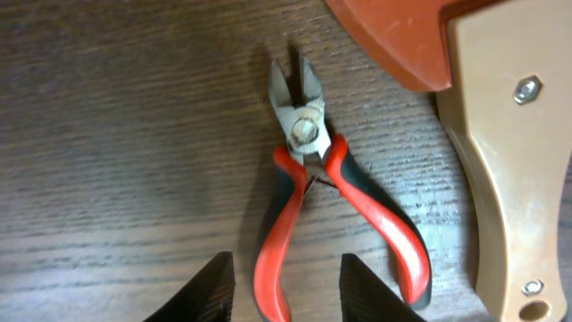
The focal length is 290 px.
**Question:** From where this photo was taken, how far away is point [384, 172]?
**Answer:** ~10.6 centimeters

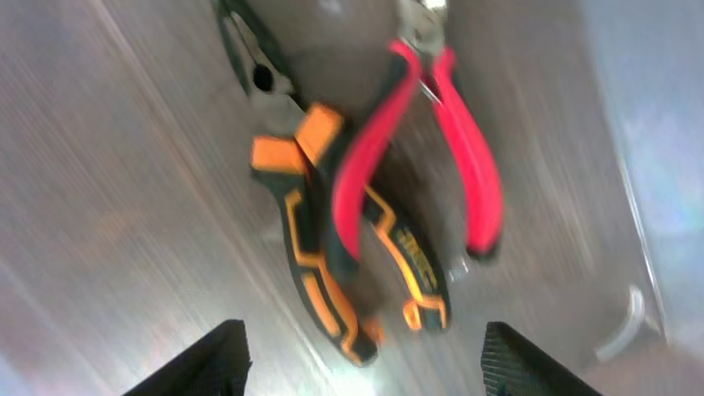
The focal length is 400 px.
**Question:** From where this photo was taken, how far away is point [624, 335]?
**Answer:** ~19.4 centimeters

